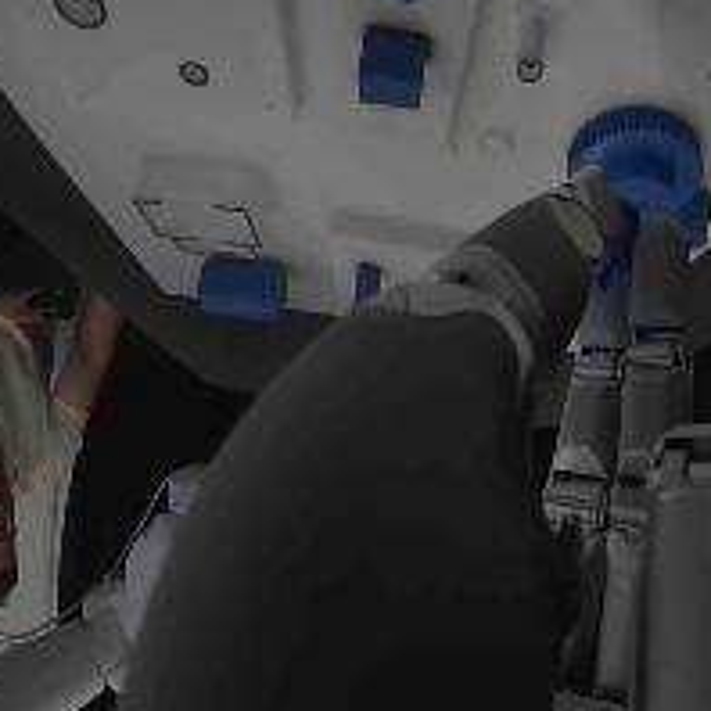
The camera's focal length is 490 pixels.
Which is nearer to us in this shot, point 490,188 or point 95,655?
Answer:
point 490,188
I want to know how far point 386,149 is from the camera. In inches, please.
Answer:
8.7
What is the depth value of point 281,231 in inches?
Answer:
12.5
